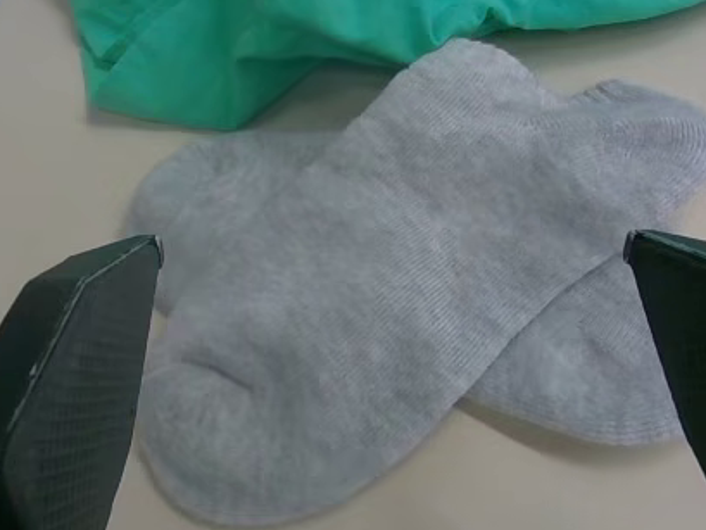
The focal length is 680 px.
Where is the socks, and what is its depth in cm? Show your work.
Location: (425, 268)
Opposite edges: (165, 325), (675, 217)
Size in the image = sqrt((675 - 165)**2 + (325 - 217)**2) = 521 px
Real size ~ 14.3 cm
Depth = focal length * real size / size in the image = 680 * 14.3 / 521 = 18.7 cm
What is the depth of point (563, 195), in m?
0.183
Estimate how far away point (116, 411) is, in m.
0.079
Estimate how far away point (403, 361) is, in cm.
16.4
